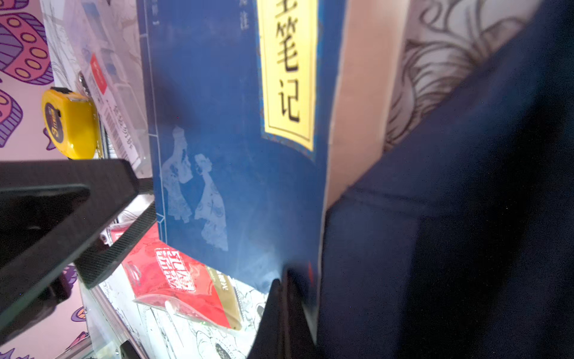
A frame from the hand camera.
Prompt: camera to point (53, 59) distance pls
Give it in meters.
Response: 0.228

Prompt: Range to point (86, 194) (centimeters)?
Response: 7.7

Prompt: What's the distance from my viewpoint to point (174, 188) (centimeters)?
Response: 11.9

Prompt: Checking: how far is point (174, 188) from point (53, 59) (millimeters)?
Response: 258

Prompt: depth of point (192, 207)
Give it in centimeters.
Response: 11.5

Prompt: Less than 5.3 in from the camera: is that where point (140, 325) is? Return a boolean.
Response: false

